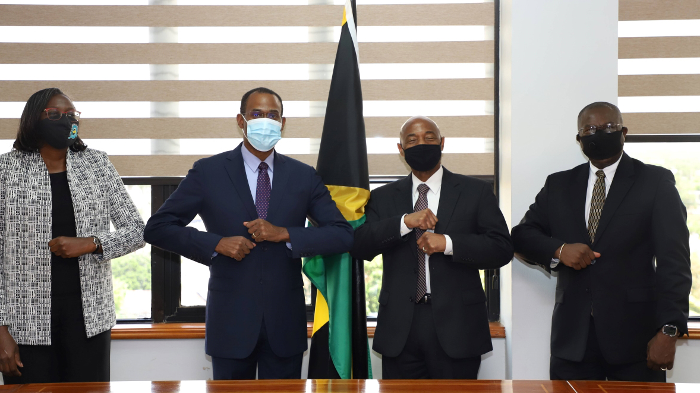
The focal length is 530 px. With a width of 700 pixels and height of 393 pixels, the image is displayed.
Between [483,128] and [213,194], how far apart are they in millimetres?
1580

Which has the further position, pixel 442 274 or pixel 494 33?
pixel 494 33

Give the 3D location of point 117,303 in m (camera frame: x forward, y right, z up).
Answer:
(3.12, -1.34, -0.62)

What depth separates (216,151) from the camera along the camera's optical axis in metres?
3.04

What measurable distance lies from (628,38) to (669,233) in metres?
1.35

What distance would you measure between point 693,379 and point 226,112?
2.92 m

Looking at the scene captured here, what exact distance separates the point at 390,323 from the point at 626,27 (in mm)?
2166

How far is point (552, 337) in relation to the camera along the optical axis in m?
2.29

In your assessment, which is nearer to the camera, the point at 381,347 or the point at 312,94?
the point at 381,347

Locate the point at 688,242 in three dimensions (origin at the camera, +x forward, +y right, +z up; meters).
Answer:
(2.11, 1.36, -0.18)

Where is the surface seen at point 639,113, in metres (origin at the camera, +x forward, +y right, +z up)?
(2.92, 1.61, 0.46)

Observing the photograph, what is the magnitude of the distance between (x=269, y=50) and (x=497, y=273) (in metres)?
1.81

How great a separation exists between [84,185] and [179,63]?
0.97 metres

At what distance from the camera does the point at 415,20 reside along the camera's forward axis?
2991mm

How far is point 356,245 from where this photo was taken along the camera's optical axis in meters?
2.29

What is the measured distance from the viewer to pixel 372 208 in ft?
7.89

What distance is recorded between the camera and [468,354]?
2.17 m

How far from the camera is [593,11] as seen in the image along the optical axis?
8.92 feet

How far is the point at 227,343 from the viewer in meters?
2.16

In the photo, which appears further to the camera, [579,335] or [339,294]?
[339,294]

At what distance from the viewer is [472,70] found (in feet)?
9.94
